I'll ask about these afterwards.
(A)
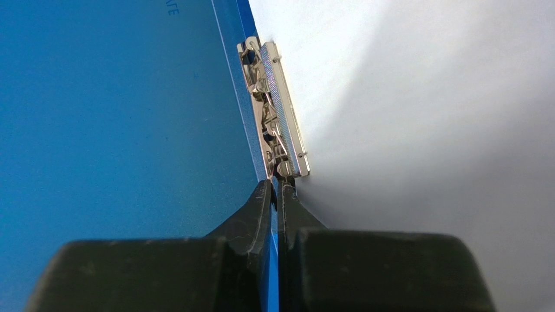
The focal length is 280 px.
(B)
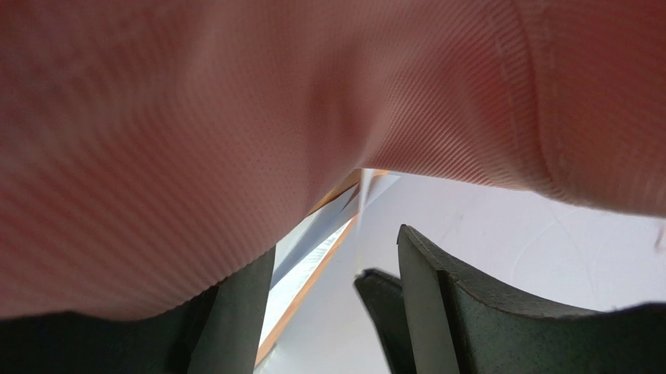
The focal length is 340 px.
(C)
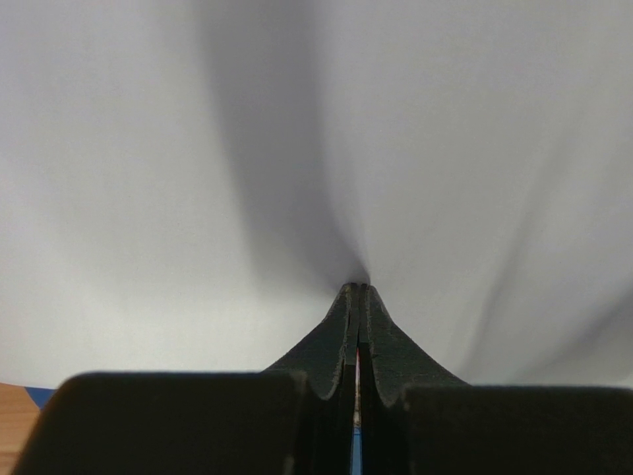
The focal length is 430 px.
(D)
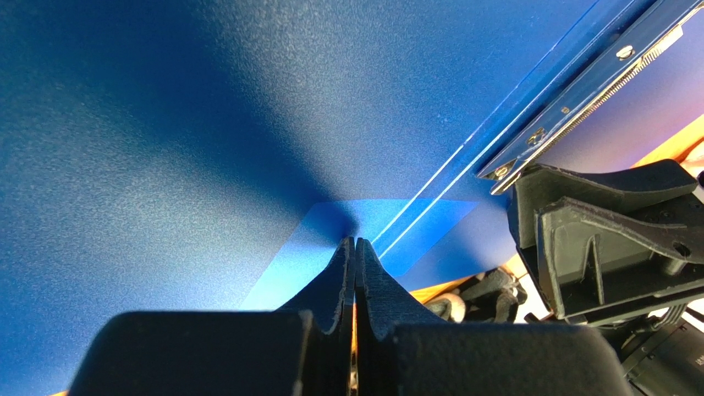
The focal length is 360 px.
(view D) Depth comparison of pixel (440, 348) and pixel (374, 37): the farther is pixel (374, 37).
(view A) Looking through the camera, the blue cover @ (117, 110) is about sixteen centimetres away.
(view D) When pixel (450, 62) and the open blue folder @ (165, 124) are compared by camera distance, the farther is pixel (450, 62).
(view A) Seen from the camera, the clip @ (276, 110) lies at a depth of fourteen centimetres.
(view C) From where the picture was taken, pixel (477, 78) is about ten centimetres away.
